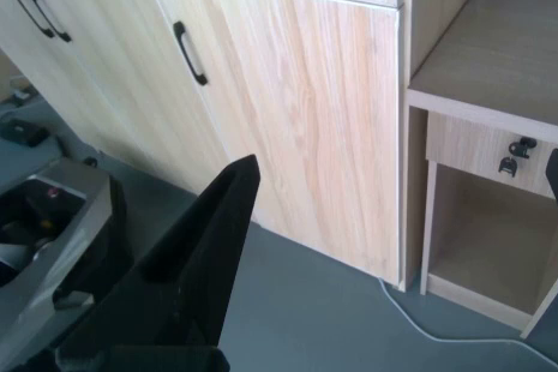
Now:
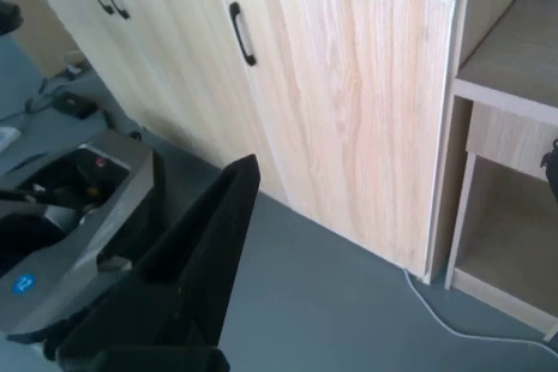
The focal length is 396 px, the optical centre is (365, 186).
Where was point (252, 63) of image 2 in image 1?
[203, 82]
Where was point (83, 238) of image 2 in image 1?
[38, 274]
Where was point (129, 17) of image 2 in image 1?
[70, 40]
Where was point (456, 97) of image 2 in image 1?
[411, 107]
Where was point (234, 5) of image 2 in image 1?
[178, 24]
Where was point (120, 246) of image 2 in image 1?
[80, 279]
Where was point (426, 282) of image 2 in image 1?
[401, 289]
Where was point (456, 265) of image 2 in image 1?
[429, 271]
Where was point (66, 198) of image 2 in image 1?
[16, 234]
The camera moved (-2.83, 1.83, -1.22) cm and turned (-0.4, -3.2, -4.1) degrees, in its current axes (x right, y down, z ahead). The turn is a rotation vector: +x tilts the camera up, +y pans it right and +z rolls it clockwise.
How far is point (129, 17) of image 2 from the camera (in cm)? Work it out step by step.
In image 1: (70, 40)
Lens distortion: small
Without the rotation = (70, 40) rotated by (0.4, 3.2, 4.1) degrees = (113, 23)
Parallax in x = 113 - 129 = -16 px
Pixels from centre = 113 - 365 = -252 px
Depth = (focal length * move right - pixels from centre * move ahead) / parallax = (396 * (-2.83) - (-252) * (-1.22)) / (-16) = (-1120.68 - 307.44) / (-16) = -1428.12 / (-16) = 89.3 cm
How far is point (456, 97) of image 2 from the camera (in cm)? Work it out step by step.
In image 1: (411, 107)
Lens distortion: small
Without the rotation = (411, 107) rotated by (0.4, 3.2, 4.1) degrees = (439, 108)
Parallax in x = 439 - 456 = -17 px
Pixels from centre = 439 - 365 = 74 px
Depth = (focal length * move right - pixels from centre * move ahead) / parallax = (396 * (-2.83) - 74 * (-1.22)) / (-17) = (-1120.68 - (-90.28)) / (-17) = -1030.4 / (-17) = 60.6 cm
